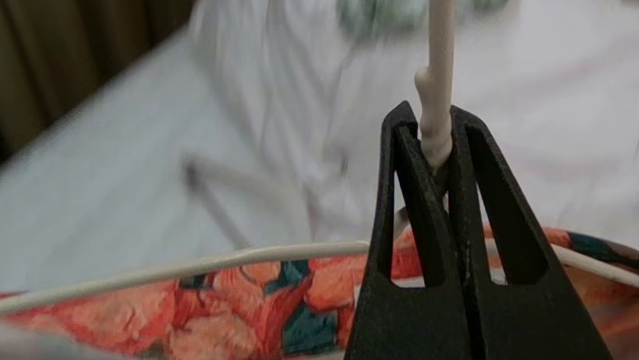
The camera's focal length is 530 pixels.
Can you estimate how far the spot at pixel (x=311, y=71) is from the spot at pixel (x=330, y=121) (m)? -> 0.096 metres
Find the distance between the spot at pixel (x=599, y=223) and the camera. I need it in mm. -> 933 millimetres
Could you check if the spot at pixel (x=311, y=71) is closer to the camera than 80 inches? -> yes
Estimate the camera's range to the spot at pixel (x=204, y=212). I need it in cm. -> 100.1 centimetres
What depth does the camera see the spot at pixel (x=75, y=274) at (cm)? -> 89.9 centimetres
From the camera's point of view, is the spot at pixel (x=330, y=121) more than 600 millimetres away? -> yes
